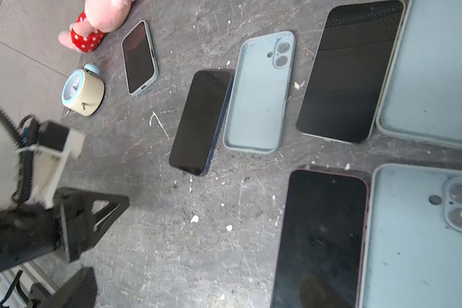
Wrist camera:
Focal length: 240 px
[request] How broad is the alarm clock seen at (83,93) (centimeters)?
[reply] 8.7
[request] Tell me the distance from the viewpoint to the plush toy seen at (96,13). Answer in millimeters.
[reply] 512
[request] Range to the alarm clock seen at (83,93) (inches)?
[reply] 19.6
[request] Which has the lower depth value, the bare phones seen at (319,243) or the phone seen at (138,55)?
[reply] bare phones
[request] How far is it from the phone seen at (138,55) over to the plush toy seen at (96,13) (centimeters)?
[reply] 14.1
